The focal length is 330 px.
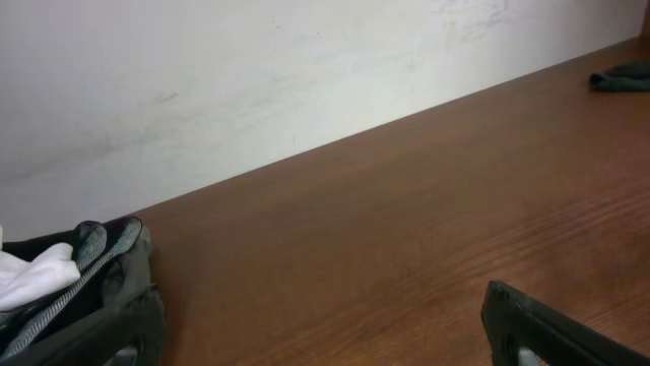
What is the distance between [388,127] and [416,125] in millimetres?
56

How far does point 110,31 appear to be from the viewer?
47.5 cm

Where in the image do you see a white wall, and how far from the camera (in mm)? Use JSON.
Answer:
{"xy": [254, 62], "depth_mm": 554}

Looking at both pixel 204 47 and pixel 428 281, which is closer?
pixel 428 281

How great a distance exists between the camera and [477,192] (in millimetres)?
414

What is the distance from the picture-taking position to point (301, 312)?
313mm

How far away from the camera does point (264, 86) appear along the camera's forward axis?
0.58 metres

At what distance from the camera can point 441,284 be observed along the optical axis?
306 millimetres

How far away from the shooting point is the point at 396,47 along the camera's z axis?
0.62 m

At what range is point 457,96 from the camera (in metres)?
0.71

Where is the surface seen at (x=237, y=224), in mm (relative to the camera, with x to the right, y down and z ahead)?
(-127, 58, 472)

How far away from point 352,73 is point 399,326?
0.47 meters

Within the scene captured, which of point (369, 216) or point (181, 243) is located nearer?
point (369, 216)

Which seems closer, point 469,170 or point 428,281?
point 428,281

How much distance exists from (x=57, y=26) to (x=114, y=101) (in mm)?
114

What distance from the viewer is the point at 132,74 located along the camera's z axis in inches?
19.86

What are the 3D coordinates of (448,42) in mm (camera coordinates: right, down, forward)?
(245, -283, 656)

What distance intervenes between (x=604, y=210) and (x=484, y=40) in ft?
1.56
